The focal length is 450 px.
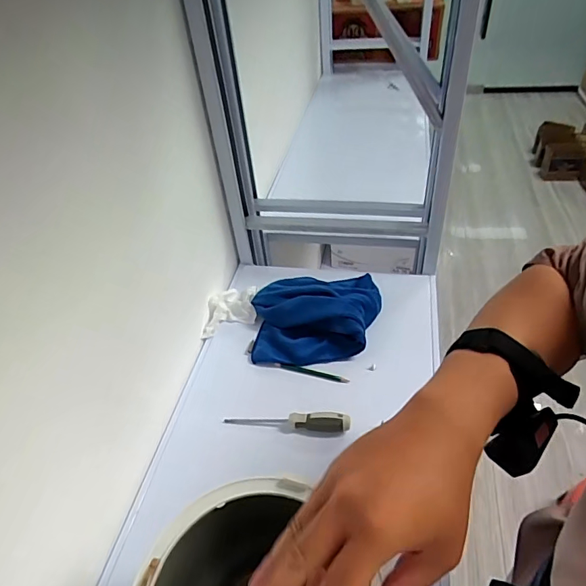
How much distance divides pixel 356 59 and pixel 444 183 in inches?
58.76

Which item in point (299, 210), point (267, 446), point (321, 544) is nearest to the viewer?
point (321, 544)

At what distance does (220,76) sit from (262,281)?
42.0 cm

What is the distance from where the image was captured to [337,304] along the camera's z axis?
0.77m

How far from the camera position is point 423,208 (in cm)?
89.3

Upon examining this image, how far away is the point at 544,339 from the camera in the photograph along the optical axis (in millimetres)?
389

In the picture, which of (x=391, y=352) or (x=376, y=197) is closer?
(x=391, y=352)

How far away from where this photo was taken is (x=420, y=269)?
2.991 ft

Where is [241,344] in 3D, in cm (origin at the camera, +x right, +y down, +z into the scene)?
(-9.4, 9.3, 80.7)

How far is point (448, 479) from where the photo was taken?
0.28 meters

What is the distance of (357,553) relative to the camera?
0.25 m

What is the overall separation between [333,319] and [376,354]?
94 mm

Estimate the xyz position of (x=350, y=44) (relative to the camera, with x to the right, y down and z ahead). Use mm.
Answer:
(255, -1110, 1988)

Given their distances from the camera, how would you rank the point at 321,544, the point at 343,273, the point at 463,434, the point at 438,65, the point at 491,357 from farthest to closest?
the point at 343,273
the point at 438,65
the point at 491,357
the point at 463,434
the point at 321,544

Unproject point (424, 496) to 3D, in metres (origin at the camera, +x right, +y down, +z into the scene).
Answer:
(0.080, 0.123, 0.270)

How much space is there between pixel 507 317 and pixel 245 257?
2.189 ft

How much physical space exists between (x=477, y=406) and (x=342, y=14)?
233.3cm

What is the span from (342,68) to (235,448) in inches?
77.29

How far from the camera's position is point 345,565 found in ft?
0.82

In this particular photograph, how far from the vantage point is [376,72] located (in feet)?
6.33

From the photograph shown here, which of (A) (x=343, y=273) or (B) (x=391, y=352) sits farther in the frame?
(A) (x=343, y=273)

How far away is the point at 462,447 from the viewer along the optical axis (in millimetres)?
300

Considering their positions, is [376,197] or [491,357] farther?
[376,197]
